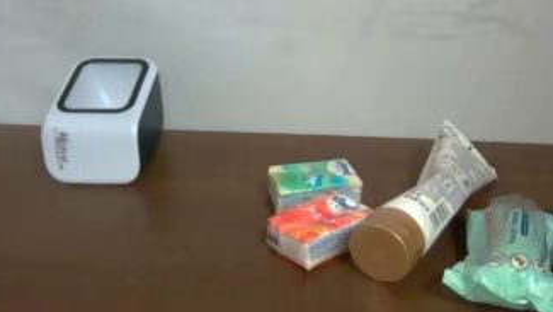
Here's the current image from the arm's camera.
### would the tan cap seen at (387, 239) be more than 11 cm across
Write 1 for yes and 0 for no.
0

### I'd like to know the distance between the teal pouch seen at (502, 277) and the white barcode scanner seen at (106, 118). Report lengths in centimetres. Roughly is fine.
That's roughly 37 cm.

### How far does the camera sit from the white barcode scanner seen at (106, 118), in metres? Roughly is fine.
Depth: 0.50 m.

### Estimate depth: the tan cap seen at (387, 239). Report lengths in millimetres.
Roughly 387 mm from the viewpoint.

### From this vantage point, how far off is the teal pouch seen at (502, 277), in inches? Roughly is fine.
I'd estimate 14 in.

